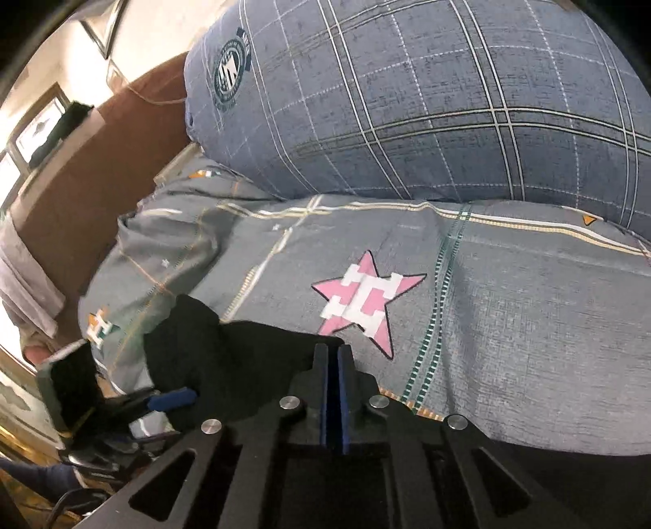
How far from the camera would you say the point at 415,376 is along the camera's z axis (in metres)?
0.15

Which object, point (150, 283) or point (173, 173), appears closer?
point (150, 283)

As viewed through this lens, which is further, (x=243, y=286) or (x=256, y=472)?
(x=243, y=286)

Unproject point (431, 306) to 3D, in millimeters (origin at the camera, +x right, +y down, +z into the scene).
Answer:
(78, 14, 172)

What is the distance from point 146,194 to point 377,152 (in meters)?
0.59

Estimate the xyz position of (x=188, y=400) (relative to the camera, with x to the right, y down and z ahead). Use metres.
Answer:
(-0.137, 0.112, 0.206)

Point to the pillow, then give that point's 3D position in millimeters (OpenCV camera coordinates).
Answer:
(407,102), at (88, -201, 206)

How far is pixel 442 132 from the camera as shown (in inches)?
8.18

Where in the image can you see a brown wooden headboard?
(81, 195)

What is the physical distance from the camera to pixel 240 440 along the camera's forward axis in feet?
0.21

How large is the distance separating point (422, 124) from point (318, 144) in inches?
5.92

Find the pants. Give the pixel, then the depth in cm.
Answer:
[212,358], 20.8 cm

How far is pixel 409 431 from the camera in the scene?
0.212ft

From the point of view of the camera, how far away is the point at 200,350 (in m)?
0.22

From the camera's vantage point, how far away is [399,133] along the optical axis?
9.37 inches

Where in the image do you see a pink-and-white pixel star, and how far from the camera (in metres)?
(362, 299), 0.208 metres

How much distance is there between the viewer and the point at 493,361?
0.13 metres

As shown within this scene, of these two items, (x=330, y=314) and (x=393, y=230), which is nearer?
(x=330, y=314)

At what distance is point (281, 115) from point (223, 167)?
0.21 metres

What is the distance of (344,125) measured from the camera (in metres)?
0.27
